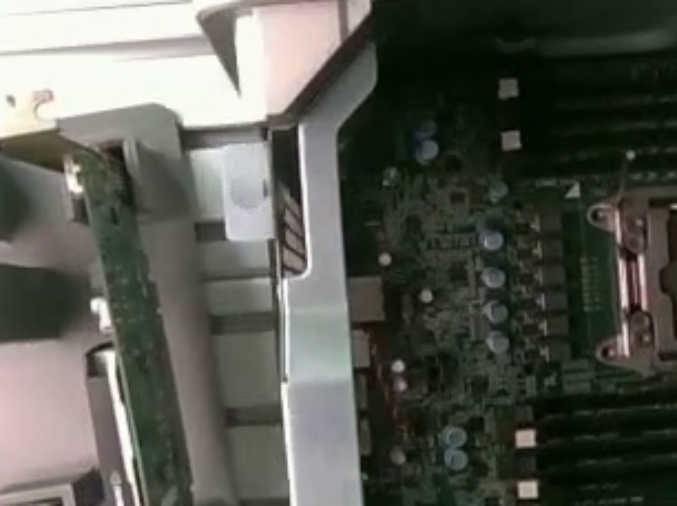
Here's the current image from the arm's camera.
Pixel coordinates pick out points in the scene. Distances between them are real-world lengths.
**Question:** How much distance lies between the spot at [647, 51] and the spot at [425, 25], point to point? Use a full sentence.
**Answer:** The spot at [425, 25] lies at a distance from the spot at [647, 51] of about 4.1in.

**Question:** What depth would a depth sensor at the camera report for the spot at [164, 45]? Use a full sentence.
**Answer:** Along the camera's viewing axis, the spot at [164, 45] is 15.0in out.

**Question:** What distance is there between the spot at [509, 458] and the spot at [290, 423]? Tell me briefly.
**Answer:** Straight-line distance, the spot at [509, 458] to the spot at [290, 423]: 6.7in.

**Question:** I'd like to know which is nearer the camera: the spot at [290, 423] or the spot at [509, 458]. Use a full sentence.
**Answer:** Between the spot at [290, 423] and the spot at [509, 458], the one more in the foreground is the spot at [290, 423].

